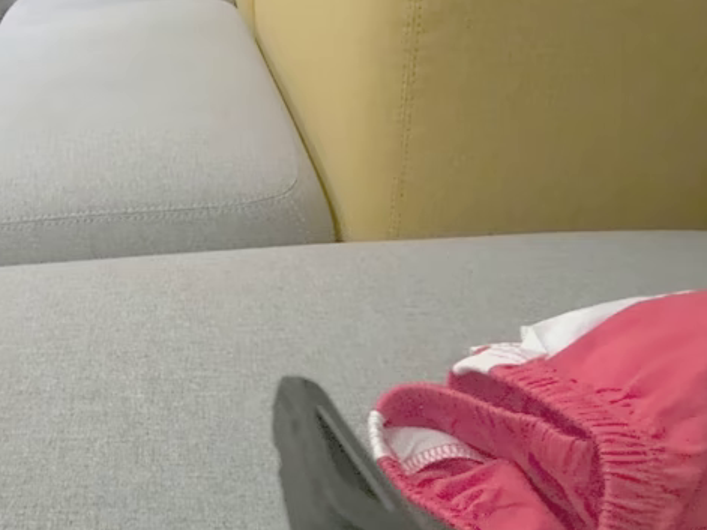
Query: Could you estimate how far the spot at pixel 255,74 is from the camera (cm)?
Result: Its depth is about 105.3 cm.
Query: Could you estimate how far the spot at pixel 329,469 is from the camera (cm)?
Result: Its depth is about 9.0 cm.
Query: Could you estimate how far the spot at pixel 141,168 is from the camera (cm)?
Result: Its depth is about 70.7 cm.
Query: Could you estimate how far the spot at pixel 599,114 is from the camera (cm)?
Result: Its depth is about 64.4 cm.
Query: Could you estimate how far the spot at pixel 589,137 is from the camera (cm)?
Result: Its depth is about 65.2 cm.
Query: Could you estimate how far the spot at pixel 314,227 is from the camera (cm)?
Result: Its depth is about 72.9 cm.
